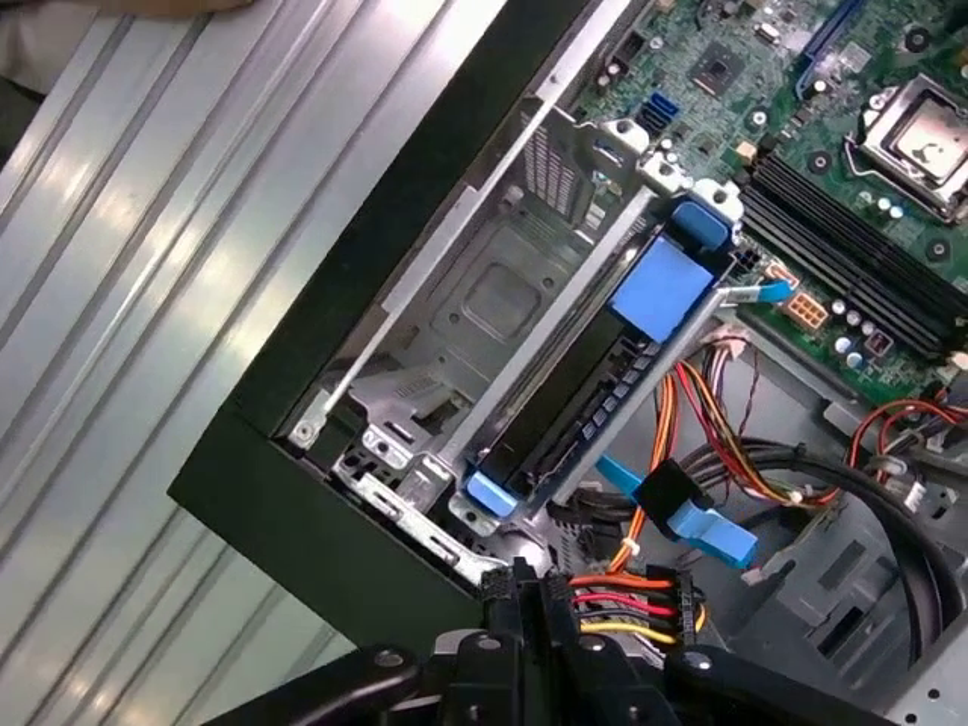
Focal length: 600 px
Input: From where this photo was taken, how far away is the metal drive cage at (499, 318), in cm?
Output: 34.9
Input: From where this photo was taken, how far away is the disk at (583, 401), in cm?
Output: 19.5
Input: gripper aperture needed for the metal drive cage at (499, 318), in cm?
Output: 8.7
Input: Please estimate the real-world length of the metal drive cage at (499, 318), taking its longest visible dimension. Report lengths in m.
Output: 0.140
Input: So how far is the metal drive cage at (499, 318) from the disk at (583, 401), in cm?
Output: 16.1
